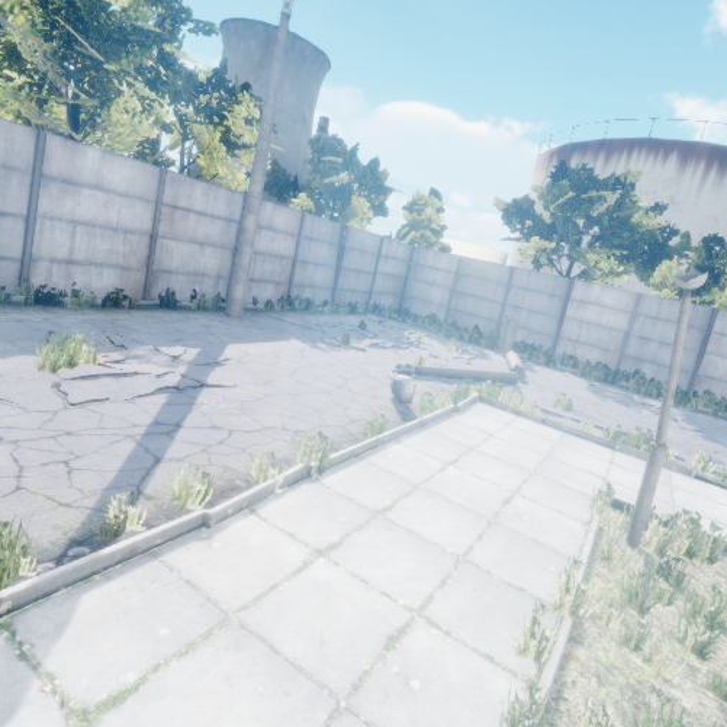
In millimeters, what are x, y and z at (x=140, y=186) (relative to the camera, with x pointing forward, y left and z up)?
(12464, 5800, 4690)

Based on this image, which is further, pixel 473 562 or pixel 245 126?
pixel 245 126

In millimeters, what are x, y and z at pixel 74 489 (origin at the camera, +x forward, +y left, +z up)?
(4677, 2661, -1153)

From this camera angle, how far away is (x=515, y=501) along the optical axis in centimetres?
613

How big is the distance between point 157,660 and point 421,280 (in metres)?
23.4

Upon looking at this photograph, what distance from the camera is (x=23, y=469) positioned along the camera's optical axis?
4847 mm

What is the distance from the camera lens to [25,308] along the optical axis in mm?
10531

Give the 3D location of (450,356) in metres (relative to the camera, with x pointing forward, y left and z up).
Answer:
(15.54, -3.00, 0.29)

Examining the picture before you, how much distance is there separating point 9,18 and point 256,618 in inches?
594

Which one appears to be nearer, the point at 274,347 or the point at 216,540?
the point at 216,540

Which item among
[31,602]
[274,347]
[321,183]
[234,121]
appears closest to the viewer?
[31,602]

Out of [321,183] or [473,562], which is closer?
[473,562]

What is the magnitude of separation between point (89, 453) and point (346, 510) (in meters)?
2.82

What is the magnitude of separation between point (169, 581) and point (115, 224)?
36.5 feet

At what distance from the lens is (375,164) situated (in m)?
24.1

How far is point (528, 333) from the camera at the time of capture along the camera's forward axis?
872 inches

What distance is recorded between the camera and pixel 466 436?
26.9 feet

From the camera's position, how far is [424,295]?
25126 mm

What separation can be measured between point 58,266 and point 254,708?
11.7 metres

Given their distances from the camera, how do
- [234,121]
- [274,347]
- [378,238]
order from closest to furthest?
1. [274,347]
2. [234,121]
3. [378,238]

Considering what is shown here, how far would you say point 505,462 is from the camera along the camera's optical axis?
7.39 m

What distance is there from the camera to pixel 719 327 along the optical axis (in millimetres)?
17705

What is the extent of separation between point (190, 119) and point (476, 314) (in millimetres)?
15798
